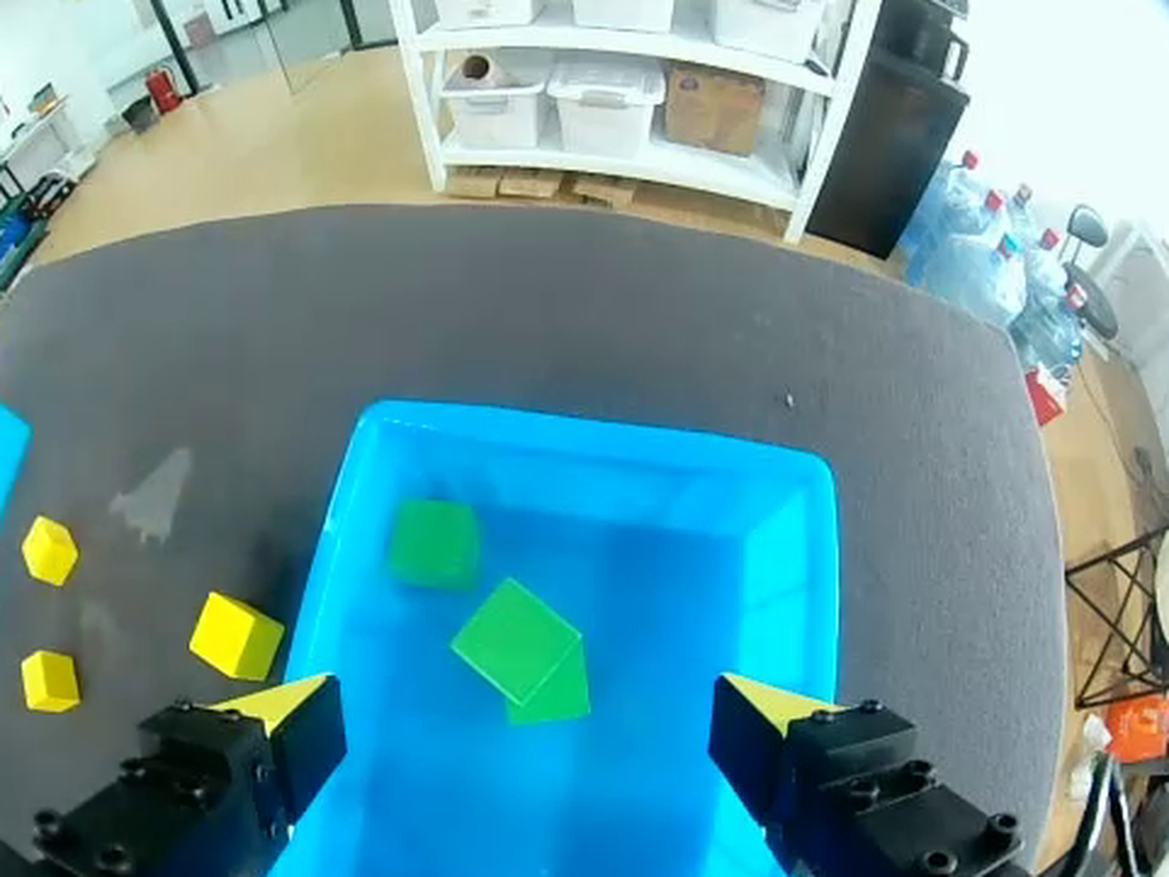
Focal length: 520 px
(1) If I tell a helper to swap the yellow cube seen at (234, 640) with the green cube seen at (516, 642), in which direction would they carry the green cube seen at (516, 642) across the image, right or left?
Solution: Left
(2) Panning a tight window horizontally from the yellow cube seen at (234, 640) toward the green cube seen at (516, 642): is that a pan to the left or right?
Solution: Right
